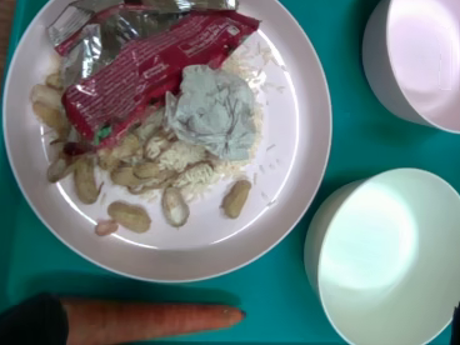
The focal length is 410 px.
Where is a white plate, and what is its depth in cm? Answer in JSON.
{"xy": [193, 253], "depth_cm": 24.9}
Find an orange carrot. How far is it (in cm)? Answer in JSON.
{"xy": [106, 321], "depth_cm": 22.2}
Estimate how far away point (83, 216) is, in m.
0.230
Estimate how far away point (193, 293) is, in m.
0.259
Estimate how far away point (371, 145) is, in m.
0.298
